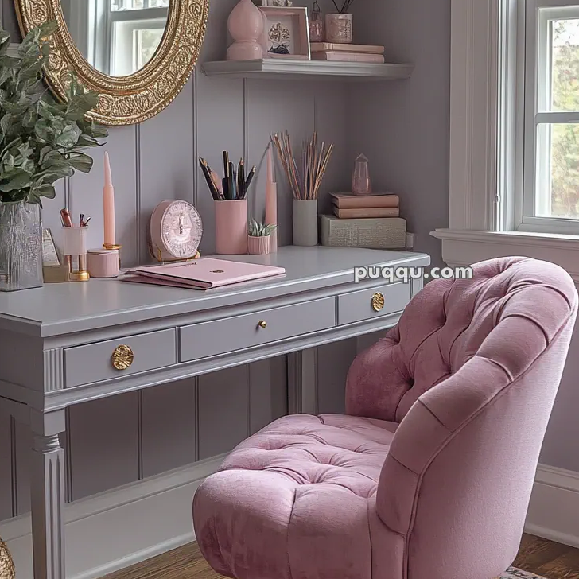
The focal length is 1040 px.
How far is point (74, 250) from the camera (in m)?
2.436
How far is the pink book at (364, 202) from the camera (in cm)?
319.1
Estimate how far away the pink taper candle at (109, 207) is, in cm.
255.5
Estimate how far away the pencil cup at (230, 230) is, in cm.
286.1
